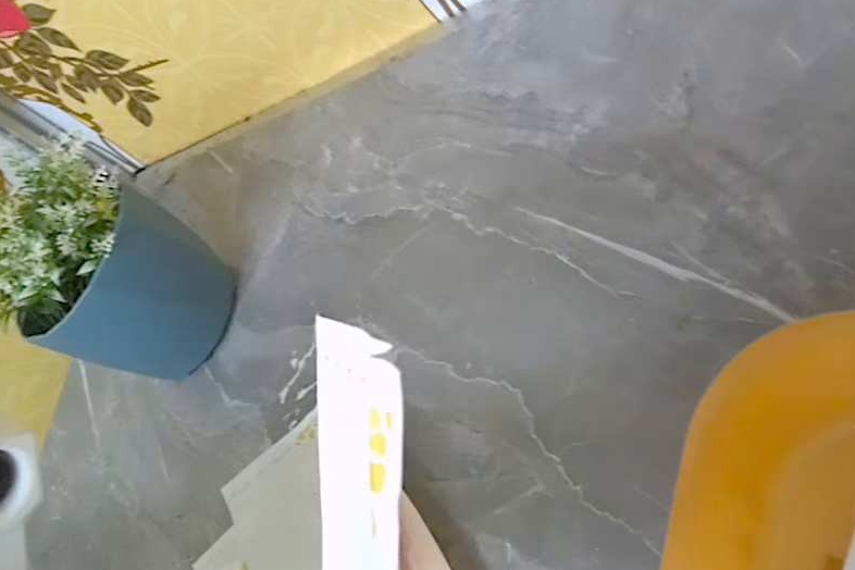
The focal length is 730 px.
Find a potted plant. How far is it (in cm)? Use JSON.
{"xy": [74, 259], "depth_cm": 50.6}
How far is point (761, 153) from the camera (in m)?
0.36
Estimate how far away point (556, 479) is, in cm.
35.7
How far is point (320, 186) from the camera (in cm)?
58.5
